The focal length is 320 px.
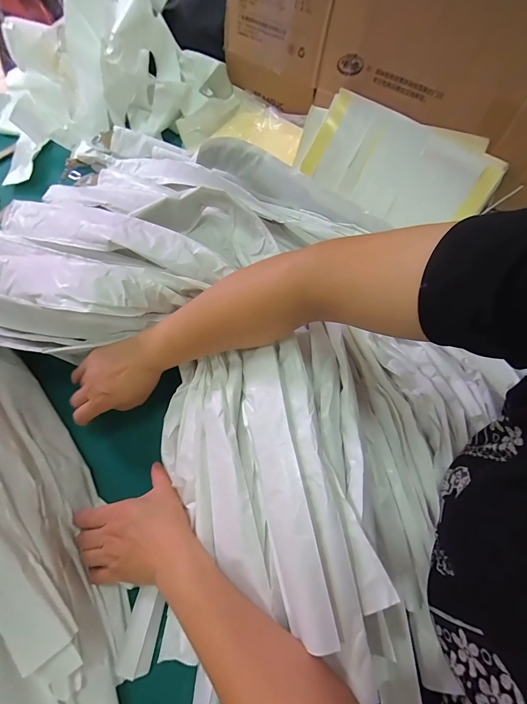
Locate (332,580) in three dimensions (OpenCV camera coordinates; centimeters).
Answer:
(5.9, 19.6, 27.8)

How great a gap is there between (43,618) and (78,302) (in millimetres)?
292

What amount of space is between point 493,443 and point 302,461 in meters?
0.157

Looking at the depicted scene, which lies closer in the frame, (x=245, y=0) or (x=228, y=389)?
(x=228, y=389)

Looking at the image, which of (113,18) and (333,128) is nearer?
(333,128)

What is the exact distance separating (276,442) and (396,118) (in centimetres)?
52.2

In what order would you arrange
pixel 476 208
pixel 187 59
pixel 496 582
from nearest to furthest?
pixel 496 582
pixel 476 208
pixel 187 59

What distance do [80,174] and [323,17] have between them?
0.515 m

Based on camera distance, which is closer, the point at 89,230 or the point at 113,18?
the point at 89,230

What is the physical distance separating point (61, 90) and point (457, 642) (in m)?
1.006

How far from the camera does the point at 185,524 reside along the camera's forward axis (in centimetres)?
33.9

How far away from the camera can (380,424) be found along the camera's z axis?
381mm

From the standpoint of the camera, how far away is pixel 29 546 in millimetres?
303

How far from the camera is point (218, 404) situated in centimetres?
35.0

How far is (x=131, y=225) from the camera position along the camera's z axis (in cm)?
38.8

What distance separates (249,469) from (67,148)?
73.6 centimetres

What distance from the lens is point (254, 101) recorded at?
25.92 inches

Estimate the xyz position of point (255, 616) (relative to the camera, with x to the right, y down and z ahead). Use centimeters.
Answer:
(-0.7, 23.7, 29.0)

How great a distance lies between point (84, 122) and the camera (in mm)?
665

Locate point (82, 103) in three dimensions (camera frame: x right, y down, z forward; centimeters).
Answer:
(-36.4, -49.8, 64.9)

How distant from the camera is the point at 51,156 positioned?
0.663 metres

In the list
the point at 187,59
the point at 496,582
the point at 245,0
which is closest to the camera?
the point at 496,582

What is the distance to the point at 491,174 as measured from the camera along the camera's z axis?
45.2 centimetres
